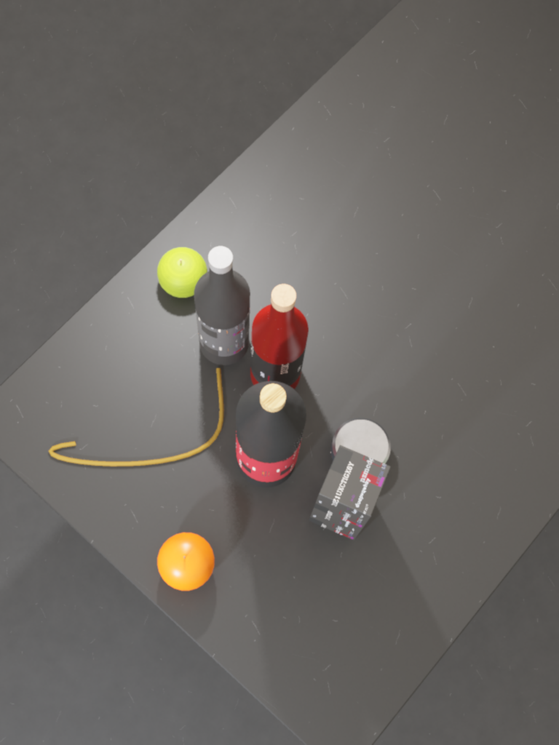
<question>Tell me how far into the scene the bottle at [268, 433] sits, measured from the camera.
[A] 3.9 ft
[B] 1.8 ft</question>
<answer>A</answer>
<question>In terms of depth, which comes first from the camera: point [63, 6] or point [433, 184]?
[A] point [433, 184]
[B] point [63, 6]</question>
<answer>A</answer>
<question>Distance of point [189, 281] from camera < 9 ft?
[A] Yes
[B] No</question>
<answer>A</answer>
<question>Is point [137, 238] out past 6 ft from the camera?
[A] Yes
[B] No</question>
<answer>A</answer>
